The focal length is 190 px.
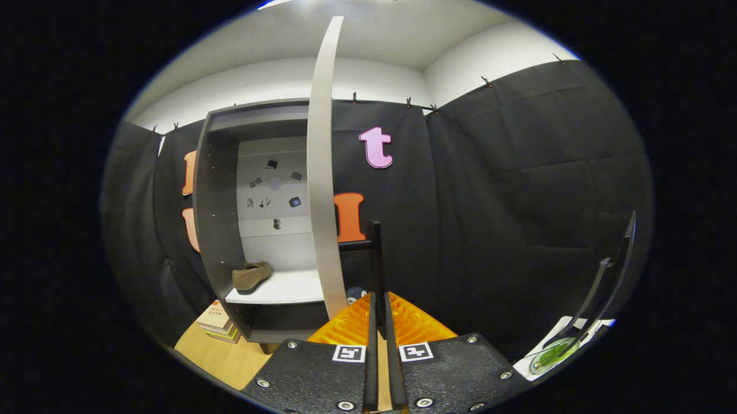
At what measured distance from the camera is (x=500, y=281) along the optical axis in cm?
65.6

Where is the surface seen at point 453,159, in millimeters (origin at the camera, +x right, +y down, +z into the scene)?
(448, -299, 927)

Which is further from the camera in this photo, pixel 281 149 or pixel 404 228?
pixel 404 228

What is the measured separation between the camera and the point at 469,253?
0.856 metres

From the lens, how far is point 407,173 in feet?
3.224

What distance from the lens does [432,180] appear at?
979 millimetres

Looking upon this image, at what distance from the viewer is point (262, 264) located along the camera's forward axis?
0.550 meters

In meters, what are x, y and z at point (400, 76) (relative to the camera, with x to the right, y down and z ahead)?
(0.217, -1.093, 1.057)

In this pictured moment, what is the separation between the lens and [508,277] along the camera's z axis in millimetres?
620

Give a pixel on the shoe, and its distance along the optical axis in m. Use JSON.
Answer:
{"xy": [251, 275], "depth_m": 0.439}

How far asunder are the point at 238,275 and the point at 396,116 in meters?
1.118

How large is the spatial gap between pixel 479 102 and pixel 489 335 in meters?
1.362

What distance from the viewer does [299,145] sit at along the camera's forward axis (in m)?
0.696

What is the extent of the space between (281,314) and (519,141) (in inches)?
47.76

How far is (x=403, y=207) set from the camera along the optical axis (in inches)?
38.44

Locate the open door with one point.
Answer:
[321, 172]

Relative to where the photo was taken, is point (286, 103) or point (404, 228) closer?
point (286, 103)

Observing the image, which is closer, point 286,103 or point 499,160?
point 286,103
